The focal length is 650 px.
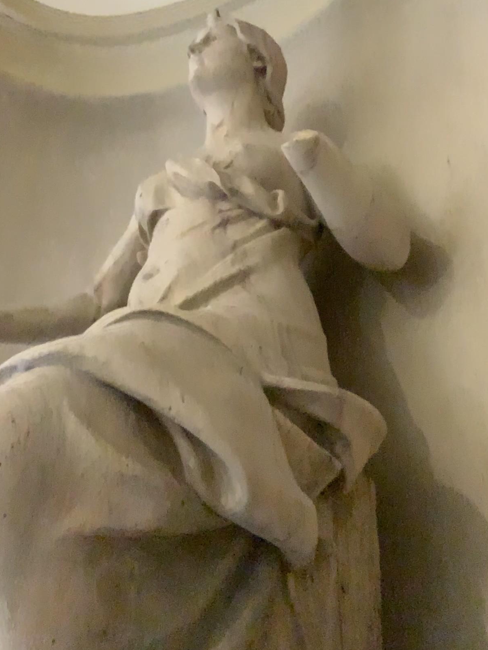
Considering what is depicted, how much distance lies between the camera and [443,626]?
1686mm

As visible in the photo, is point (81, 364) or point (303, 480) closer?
point (81, 364)

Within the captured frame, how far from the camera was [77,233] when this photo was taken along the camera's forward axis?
11.1 ft

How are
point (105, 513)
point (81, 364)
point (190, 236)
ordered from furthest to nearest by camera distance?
point (190, 236)
point (81, 364)
point (105, 513)

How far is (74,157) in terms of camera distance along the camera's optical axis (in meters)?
3.63

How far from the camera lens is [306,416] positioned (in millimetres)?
1441

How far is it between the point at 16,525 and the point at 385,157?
194 centimetres

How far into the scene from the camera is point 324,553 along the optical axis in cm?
152

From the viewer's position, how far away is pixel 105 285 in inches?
96.2

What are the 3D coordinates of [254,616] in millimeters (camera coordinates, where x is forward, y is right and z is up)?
(1265, 21, -555)

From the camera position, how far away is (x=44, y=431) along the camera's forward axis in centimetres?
110

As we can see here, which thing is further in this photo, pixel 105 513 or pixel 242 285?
pixel 242 285

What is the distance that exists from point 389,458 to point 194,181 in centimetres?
106

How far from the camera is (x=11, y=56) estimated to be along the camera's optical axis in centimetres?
380

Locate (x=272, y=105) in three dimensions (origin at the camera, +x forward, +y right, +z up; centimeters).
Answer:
(259, 12, 88)

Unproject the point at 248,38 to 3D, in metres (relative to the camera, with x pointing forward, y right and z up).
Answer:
(2.55, 0.02, 1.13)

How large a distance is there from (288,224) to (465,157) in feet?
1.97

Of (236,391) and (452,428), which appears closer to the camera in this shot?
(236,391)

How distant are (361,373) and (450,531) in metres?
0.62

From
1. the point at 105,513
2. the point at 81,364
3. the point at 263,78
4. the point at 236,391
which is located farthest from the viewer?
the point at 263,78

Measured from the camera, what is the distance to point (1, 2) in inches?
150

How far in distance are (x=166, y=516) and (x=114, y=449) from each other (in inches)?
5.8

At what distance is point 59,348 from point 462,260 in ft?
4.18
